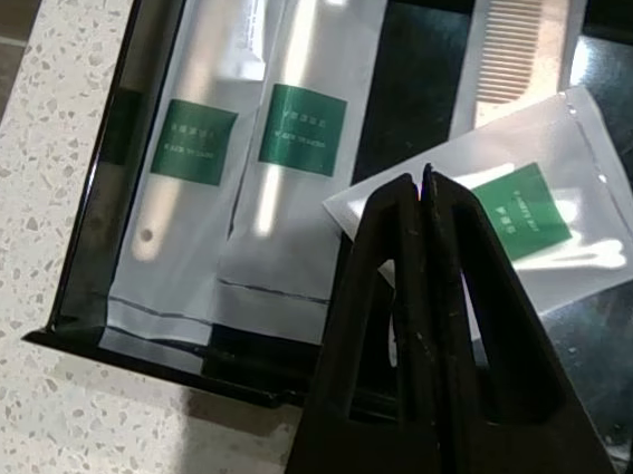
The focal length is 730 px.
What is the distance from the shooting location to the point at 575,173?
0.786ft

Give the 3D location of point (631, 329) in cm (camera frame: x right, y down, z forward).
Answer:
(10.9, 3.2, 24.3)

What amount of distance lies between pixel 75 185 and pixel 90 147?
0.053 feet

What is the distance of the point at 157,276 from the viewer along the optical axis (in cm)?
26.5

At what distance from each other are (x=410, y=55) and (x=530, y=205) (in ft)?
0.235

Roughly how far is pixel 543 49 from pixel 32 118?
0.654 ft

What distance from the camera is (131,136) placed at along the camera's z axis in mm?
267

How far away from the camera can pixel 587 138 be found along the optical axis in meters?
0.241

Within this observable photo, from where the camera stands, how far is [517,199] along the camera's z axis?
24.0 centimetres

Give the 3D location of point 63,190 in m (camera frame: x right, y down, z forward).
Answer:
(-0.099, -0.018, 0.290)

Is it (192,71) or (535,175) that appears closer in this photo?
(535,175)

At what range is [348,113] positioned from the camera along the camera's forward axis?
26.3 cm

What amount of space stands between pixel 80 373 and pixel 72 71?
0.120m

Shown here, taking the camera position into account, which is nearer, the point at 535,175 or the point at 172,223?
the point at 535,175

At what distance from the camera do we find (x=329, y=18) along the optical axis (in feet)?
0.856

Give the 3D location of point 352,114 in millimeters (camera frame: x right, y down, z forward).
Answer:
(13, -45, 263)

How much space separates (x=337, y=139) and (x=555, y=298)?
3.68 inches

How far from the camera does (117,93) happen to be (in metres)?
0.253

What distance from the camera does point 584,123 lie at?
0.792ft
